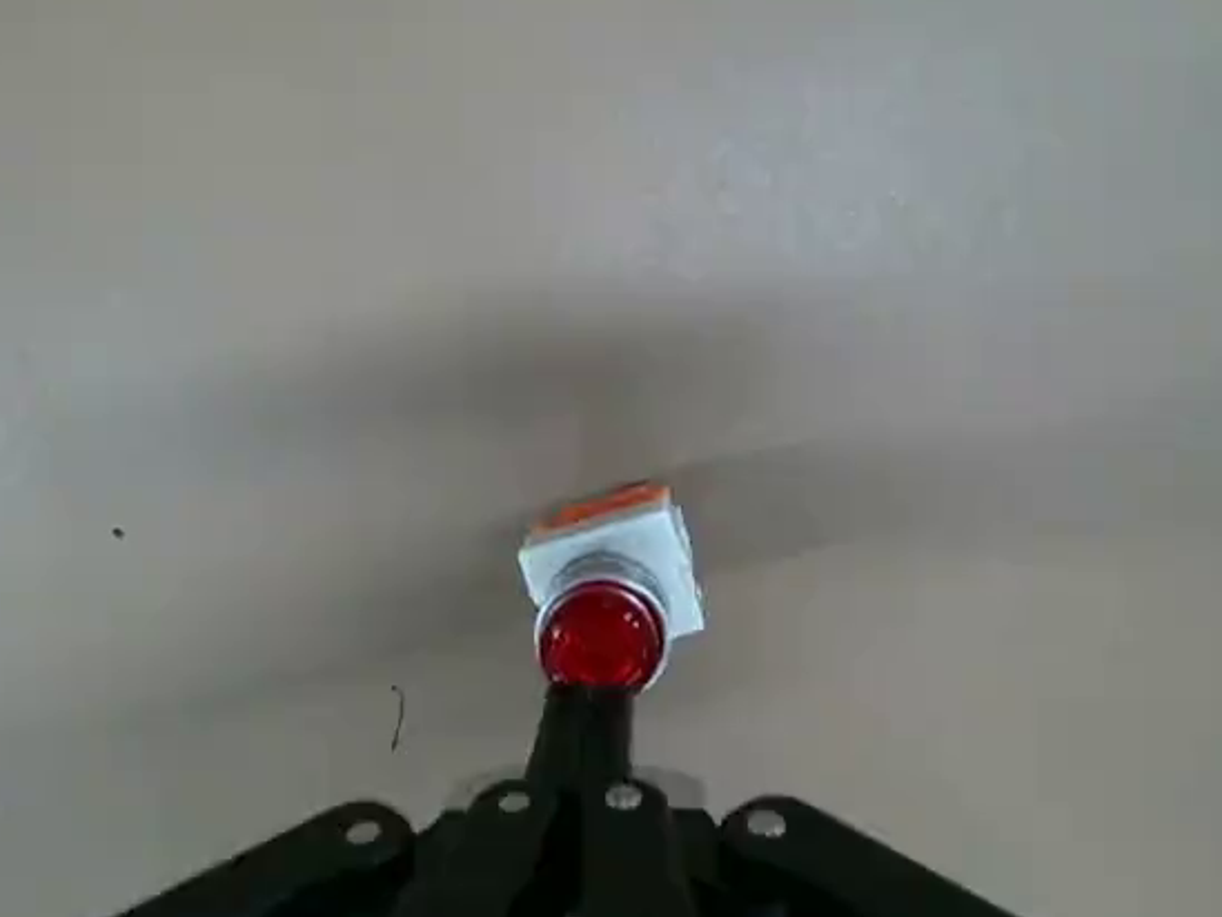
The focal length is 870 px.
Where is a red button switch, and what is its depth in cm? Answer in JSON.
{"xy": [602, 635], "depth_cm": 16.7}
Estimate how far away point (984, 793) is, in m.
0.252
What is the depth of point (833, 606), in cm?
24.4
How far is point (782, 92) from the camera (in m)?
0.223
